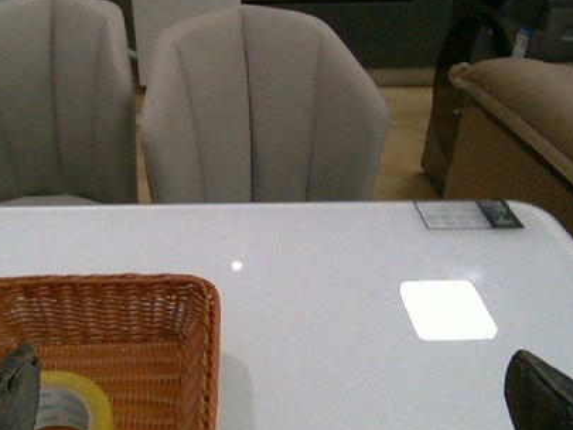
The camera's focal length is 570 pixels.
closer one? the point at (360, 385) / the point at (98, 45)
The point at (360, 385), by the look of it.
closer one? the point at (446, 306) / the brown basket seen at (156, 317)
The brown basket seen at (156, 317), by the look of it.
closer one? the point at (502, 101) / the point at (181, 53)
The point at (181, 53), by the look of it.
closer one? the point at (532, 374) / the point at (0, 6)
The point at (532, 374), by the look of it.
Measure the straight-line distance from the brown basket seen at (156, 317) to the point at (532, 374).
47.7 cm
